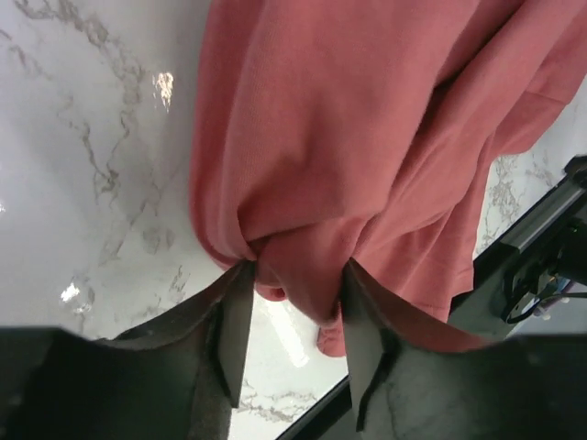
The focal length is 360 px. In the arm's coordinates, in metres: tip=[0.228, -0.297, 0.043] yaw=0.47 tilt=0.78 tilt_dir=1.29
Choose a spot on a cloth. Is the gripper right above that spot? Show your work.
Cloth: pixel (355, 119)
Where the gripper would land: (294, 266)
Error right in the image ≈ 0.006 m
Error up in the image ≈ 0.060 m
Image right, in the arm's axes = (cos(yaw), sin(yaw)) = (cos(0.47), sin(0.47)) = (0.892, 0.453)
Image up, in the arm's axes = (-sin(yaw), cos(yaw)) = (-0.453, 0.892)
Move = error right × image right + error up × image up = 0.006 × (0.892, 0.453) + 0.060 × (-0.453, 0.892) = (-0.022, 0.056) m
Goal = tip + move = (0.228, -0.297) + (-0.022, 0.056) = (0.206, -0.241) m
Distance to move = √((-0.022)² + 0.056²) = 0.060 m
Lined up (within 0.02 m)? 0.060 ≥ 0.02, so no
